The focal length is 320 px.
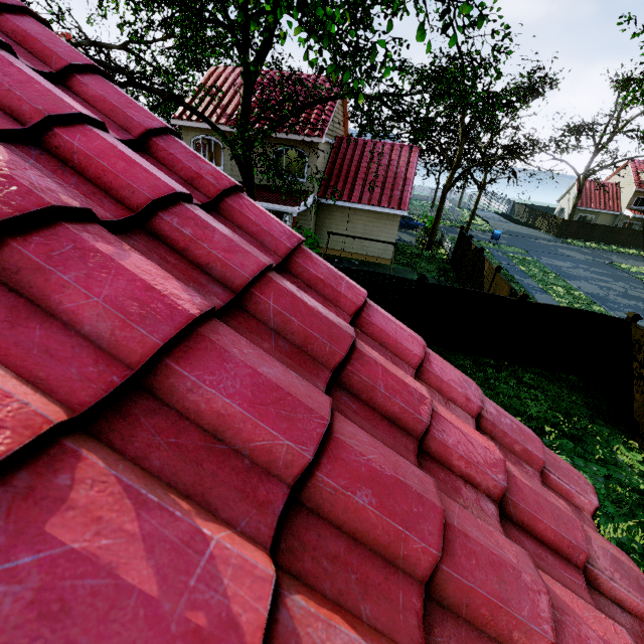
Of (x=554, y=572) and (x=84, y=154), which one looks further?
(x=554, y=572)

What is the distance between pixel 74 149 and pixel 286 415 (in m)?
1.30

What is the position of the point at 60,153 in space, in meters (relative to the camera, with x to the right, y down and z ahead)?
(-1.00, -0.64, 1.23)

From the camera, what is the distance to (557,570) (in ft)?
4.72

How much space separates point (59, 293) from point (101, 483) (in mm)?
503

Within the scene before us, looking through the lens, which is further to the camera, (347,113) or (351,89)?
(347,113)

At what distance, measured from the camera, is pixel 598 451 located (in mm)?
7812

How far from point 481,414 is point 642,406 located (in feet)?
32.4

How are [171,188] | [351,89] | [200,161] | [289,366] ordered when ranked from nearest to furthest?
[289,366]
[171,188]
[200,161]
[351,89]

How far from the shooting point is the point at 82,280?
2.75 feet

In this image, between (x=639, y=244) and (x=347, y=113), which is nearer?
(x=347, y=113)

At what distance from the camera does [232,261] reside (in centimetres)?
133

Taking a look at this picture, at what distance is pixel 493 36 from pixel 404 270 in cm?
1185

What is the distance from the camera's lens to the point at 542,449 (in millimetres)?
2074

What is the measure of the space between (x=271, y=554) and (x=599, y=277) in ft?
104

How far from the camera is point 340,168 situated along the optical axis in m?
19.4

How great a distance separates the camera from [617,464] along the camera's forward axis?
7.43 meters

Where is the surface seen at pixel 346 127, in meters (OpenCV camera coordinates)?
(1.70, -13.45, 22.25)

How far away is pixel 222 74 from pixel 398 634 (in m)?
25.0

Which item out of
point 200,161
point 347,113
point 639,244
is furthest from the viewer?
point 639,244

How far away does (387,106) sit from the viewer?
36.7 ft

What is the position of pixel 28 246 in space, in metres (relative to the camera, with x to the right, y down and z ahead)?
(-0.75, -0.19, 0.82)

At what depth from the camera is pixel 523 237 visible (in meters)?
36.6
